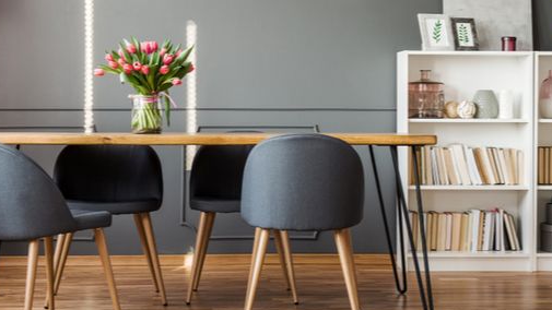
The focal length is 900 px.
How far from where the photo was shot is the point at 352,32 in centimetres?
519

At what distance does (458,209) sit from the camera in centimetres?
521

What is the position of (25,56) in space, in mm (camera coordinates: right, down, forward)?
(-1415, -560, 5080)

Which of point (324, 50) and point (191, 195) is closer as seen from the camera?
point (191, 195)

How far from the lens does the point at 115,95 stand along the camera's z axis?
16.8 feet

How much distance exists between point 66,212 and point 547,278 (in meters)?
2.67

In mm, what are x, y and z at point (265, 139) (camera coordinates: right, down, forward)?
(-43, -63, 3534)

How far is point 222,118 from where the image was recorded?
514 cm

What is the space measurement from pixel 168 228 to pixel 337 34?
1.48 metres

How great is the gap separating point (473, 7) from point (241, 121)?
1.50 meters

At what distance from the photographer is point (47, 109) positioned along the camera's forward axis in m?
5.09

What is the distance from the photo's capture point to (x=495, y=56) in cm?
507

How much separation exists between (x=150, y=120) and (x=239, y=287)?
107 centimetres

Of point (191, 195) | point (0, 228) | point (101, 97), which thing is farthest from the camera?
point (101, 97)

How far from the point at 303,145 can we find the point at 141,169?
3.98 ft

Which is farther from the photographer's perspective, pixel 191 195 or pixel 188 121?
pixel 188 121

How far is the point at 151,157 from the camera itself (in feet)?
14.2

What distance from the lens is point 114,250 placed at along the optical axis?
5.14m

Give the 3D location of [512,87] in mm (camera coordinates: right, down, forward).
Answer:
(1378, -392, 5214)

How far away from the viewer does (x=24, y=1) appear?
16.6ft

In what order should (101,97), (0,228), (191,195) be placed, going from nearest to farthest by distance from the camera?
(0,228) < (191,195) < (101,97)

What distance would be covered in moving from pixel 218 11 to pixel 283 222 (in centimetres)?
204
